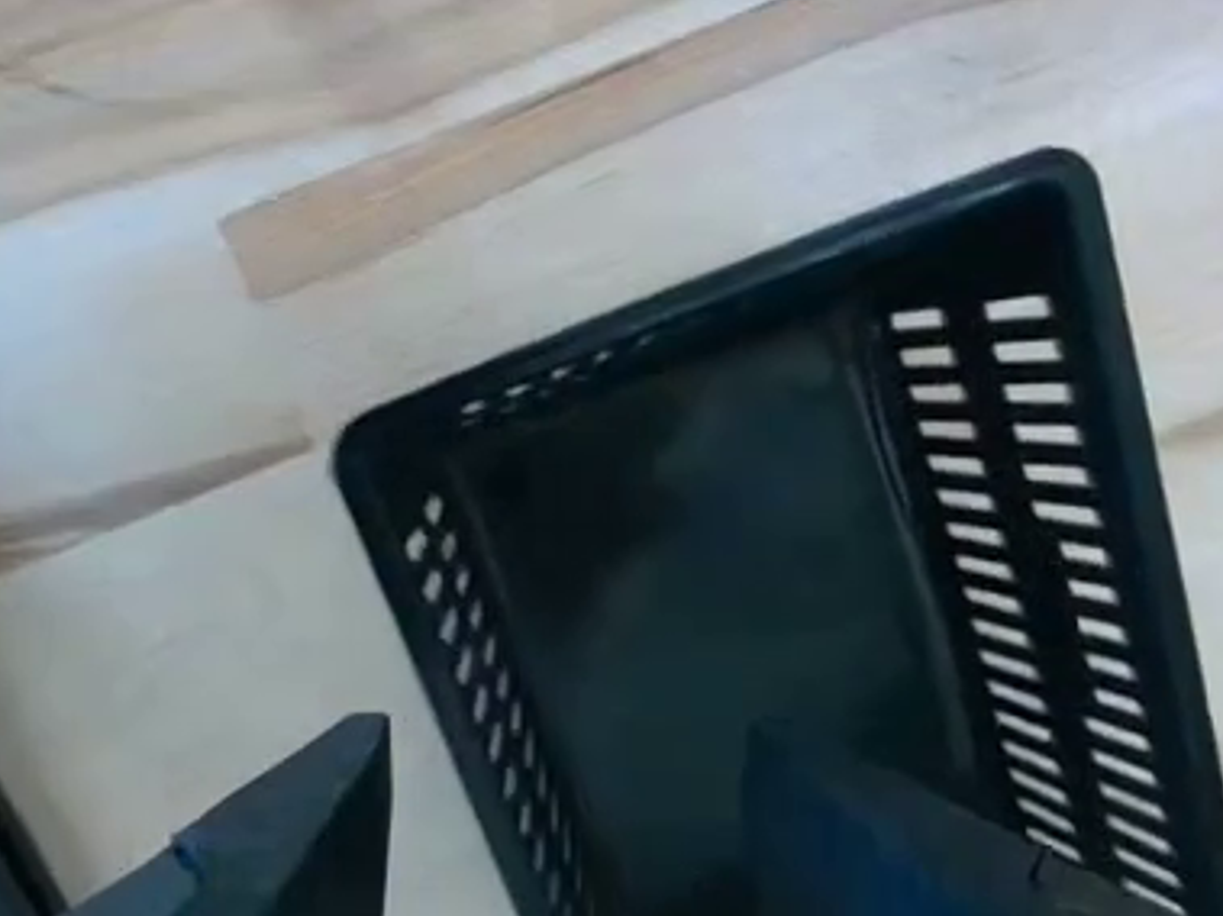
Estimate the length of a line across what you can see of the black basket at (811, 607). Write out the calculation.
Real size ≈ 11.3 cm
Edges: (478, 820), (1173, 542)
Size in the image = sqrt((1173 - 478)^2 + (820 - 542)^2) = 749 px
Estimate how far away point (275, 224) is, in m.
0.19
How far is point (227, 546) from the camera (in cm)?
20.2
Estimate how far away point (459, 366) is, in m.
0.20
